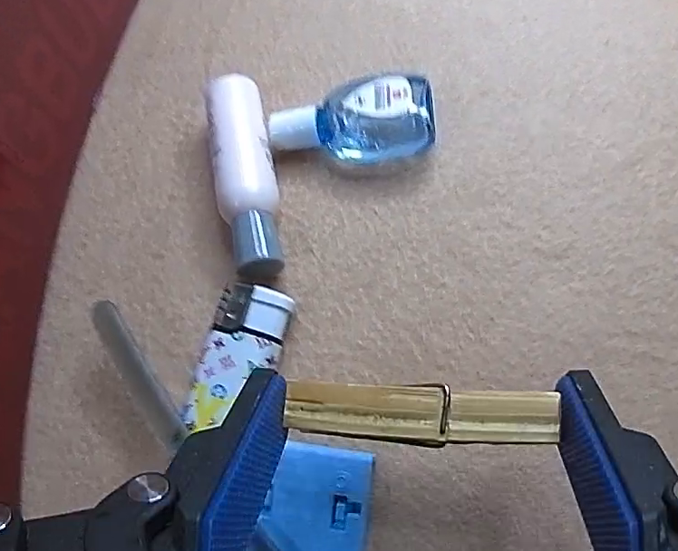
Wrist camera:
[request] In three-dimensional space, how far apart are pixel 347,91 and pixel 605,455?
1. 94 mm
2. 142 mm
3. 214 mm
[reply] 2. 142 mm
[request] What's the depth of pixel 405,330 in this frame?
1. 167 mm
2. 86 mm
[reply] 1. 167 mm
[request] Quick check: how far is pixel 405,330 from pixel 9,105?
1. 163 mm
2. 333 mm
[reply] 1. 163 mm
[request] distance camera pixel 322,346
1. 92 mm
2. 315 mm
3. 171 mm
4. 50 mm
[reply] 3. 171 mm
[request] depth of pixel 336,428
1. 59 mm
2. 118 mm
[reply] 2. 118 mm
